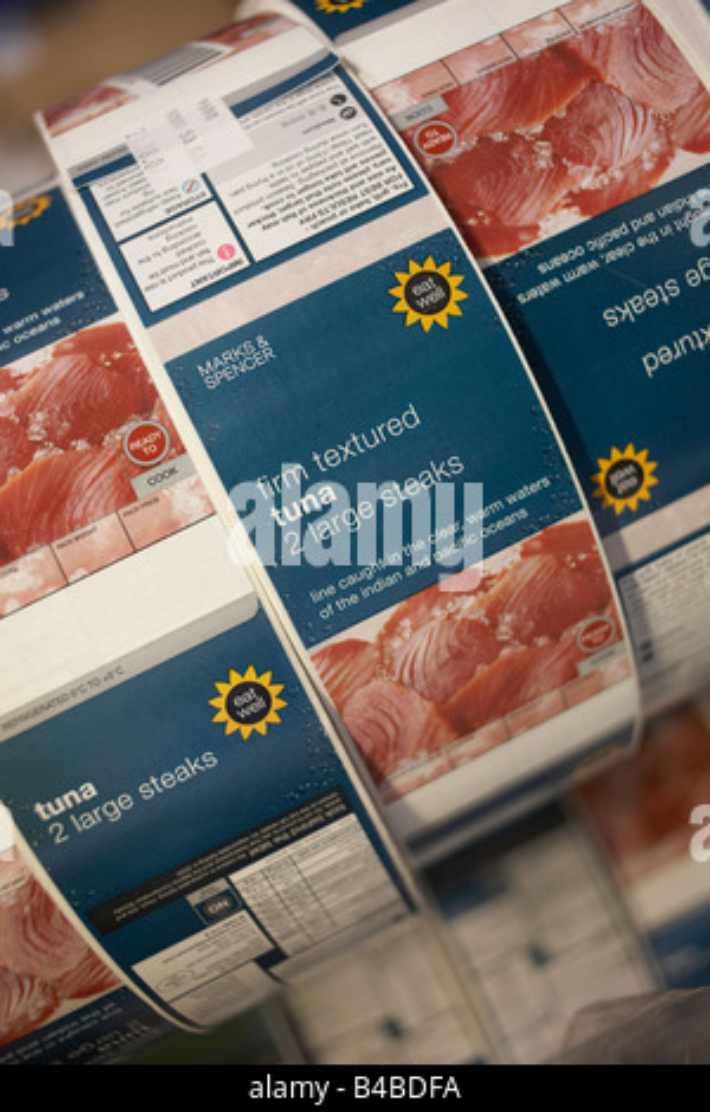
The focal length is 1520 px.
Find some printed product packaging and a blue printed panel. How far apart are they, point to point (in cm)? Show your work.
Printed product packaging: at (360, 419), depth ≈ 48.1 cm
Blue printed panel: at (377, 427), depth ≈ 48.1 cm
Difference in the image plane ≈ 0.6 cm
Depth difference = 48.1 - 48.1 = 0.0 cm
Straight-line distance = √(difference in the image plane² + depth difference²) = √(0.6² + 0.0²) = 0.6 cm
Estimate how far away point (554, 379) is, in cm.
48.9
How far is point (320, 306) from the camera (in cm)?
48.1
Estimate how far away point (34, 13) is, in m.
0.679
